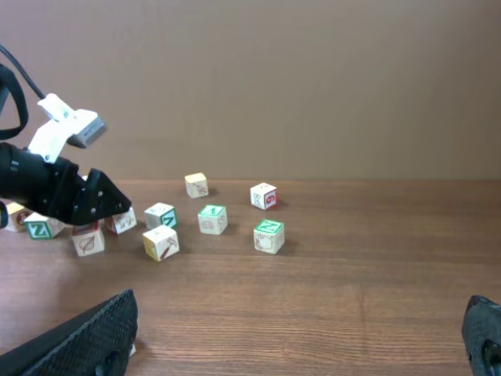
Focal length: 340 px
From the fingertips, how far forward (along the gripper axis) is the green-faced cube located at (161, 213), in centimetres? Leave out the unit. 33.3
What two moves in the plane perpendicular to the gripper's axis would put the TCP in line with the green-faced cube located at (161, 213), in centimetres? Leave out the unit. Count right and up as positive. (-19.3, -15.4)
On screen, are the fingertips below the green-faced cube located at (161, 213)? yes
